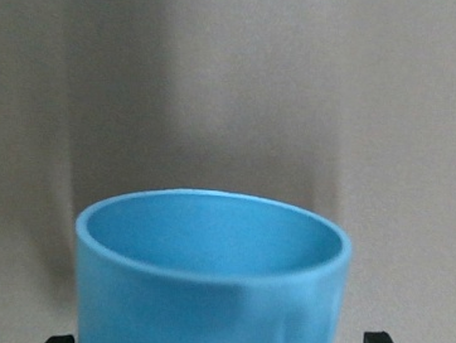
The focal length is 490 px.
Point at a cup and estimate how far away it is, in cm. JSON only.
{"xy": [209, 290], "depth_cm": 10.7}
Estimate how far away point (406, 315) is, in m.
0.196
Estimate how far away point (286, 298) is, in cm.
11.6
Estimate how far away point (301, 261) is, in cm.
16.6
